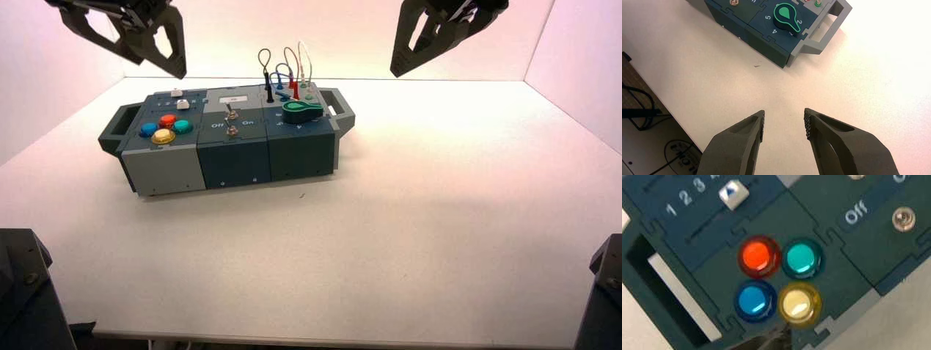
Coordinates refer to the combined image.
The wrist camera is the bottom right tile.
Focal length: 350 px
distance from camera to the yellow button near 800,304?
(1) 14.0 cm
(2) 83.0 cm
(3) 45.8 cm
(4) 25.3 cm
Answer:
4
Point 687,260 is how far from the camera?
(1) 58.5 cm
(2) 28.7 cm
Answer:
2
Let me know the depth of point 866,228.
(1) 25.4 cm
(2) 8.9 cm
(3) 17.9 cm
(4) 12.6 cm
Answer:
1
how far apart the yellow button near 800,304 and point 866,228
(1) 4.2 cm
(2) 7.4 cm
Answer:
2
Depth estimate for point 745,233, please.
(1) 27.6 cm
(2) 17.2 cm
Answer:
1
